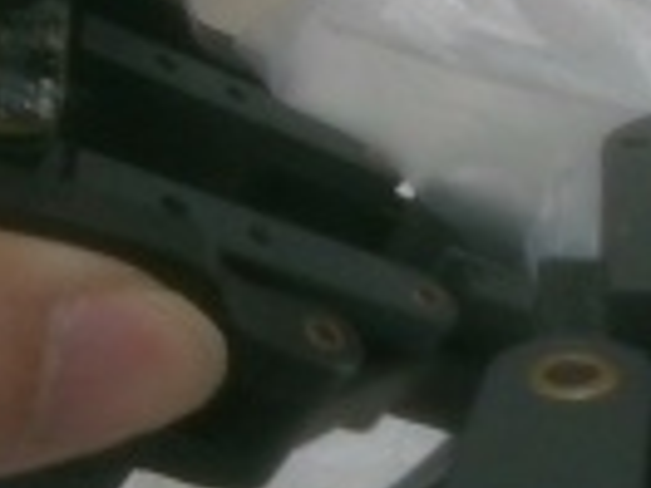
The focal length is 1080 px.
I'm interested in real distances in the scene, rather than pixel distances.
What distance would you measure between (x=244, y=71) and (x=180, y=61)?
0.024 meters

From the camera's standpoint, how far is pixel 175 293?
9.0 centimetres

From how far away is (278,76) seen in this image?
0.176 metres

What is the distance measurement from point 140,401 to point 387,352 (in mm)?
30

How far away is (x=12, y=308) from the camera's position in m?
0.080

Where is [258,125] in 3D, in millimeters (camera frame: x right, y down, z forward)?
(-8, -16, 146)

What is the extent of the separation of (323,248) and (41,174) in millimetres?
31

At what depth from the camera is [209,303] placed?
0.092 metres

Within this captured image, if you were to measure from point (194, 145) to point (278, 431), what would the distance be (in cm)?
5.6

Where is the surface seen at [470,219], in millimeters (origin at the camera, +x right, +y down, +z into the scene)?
(22, -4, 162)

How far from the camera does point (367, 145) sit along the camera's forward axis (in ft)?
0.551

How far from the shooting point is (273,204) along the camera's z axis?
162mm

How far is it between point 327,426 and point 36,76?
0.040m

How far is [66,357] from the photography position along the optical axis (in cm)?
8.1

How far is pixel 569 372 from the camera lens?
8.7 cm

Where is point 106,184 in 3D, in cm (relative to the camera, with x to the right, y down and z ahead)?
(-1.7, -0.5, 9.5)

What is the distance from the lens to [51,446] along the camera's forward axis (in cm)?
8.3

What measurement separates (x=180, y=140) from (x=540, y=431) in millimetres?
76
